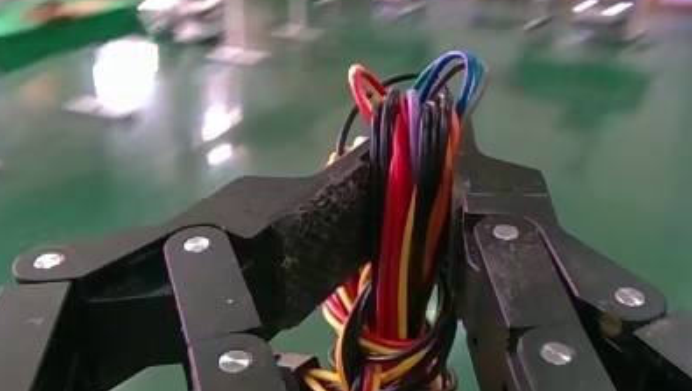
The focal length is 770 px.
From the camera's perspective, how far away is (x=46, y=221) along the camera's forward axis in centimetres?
286.0

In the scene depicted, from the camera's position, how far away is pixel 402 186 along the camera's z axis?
137mm

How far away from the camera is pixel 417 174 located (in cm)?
13.7

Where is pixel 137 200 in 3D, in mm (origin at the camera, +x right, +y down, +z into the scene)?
(-805, 16, 3010)

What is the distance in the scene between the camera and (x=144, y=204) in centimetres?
297.0

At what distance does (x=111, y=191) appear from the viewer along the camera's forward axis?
3.070 metres

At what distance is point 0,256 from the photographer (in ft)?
8.631

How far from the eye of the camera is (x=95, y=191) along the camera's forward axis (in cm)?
307.0

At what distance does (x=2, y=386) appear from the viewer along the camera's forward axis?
3.46 inches

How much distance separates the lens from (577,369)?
8.7 centimetres
